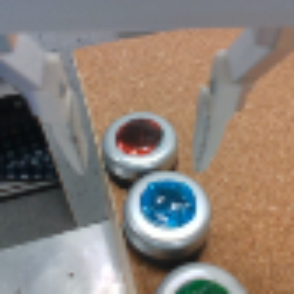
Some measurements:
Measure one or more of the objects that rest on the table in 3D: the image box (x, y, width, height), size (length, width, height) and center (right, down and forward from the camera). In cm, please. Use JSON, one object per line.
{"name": "blue silver round button", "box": [122, 172, 88, 87], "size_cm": [6.4, 6.4, 4.2], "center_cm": [1.4, 5.8, 28.9]}
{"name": "blue silver round button", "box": [102, 112, 76, 70], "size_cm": [6.4, 6.0, 4.2], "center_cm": [-0.8, 0.6, 33.5]}

